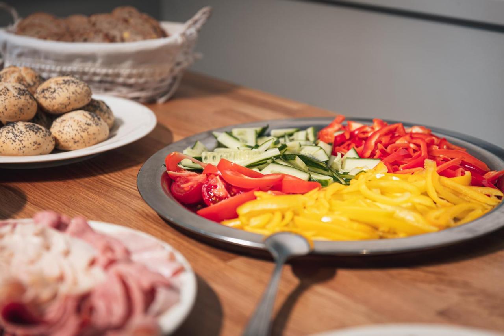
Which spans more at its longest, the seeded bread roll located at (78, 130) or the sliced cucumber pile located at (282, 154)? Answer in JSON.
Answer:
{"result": "sliced cucumber pile"}
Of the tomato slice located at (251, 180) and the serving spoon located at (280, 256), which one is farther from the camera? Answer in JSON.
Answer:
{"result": "tomato slice"}
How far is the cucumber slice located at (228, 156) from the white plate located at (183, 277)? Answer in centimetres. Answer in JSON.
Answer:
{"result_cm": 27.2}
